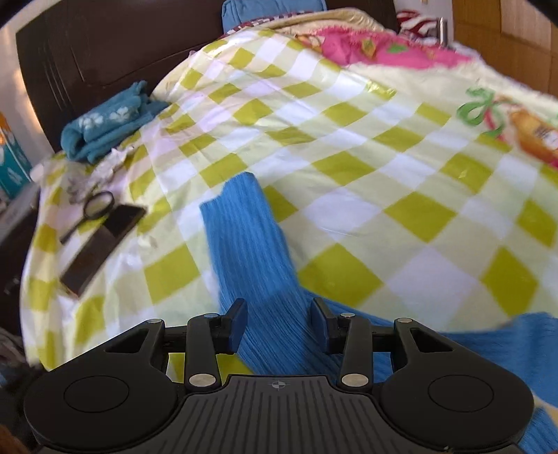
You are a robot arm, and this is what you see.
what's the real distance the folded teal cloth near x=108, y=122 to the sleeve near x=244, y=238
Use inches. Roughly is fine.
roughly 20 in
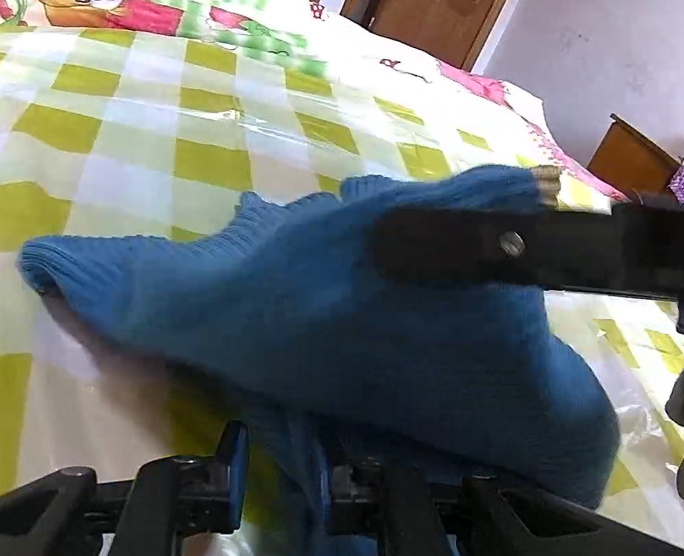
what's the real distance point x=507, y=16 to point x=369, y=160
Use inches. Roughly is fine.
roughly 117 in
